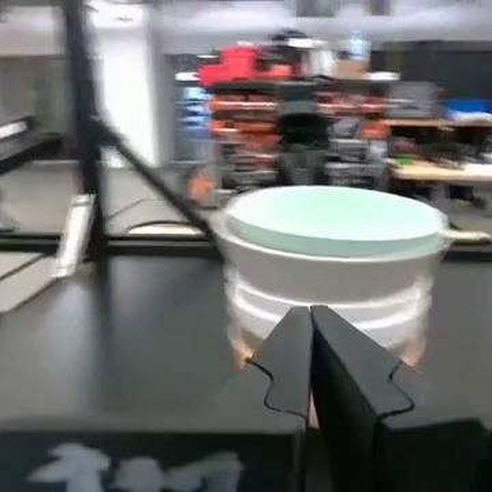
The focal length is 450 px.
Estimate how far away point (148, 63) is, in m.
4.695
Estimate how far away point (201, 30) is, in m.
4.489
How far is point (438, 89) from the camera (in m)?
4.013
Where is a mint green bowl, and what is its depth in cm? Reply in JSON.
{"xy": [327, 211], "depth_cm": 35.0}
